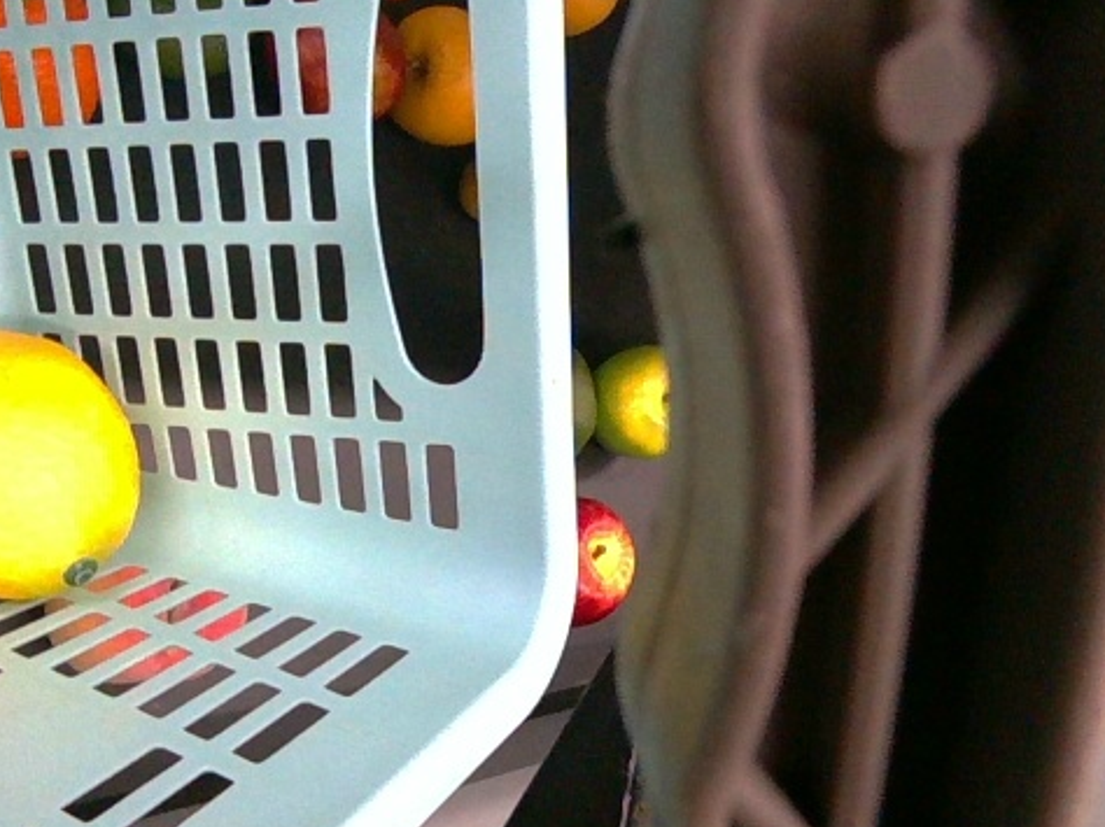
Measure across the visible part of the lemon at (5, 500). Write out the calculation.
Physical span ≈ 7.6 cm
Edge pixels: (5, 331), (5, 599)
Apparent span = 599 − 331 = 268 px
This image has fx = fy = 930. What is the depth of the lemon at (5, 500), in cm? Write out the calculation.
Distance from the camera = focal length × physical span ÷ apparent span = 930 × 7.6 ÷ 268 = 26.4 cm
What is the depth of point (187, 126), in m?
0.251
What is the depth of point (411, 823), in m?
0.199
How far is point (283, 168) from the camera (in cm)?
25.9
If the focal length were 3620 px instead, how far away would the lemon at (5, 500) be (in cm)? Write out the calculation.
Distance from the camera = focal length × physical span ÷ apparent span = 3620 × 7.6 ÷ 268 = 102.7 cm
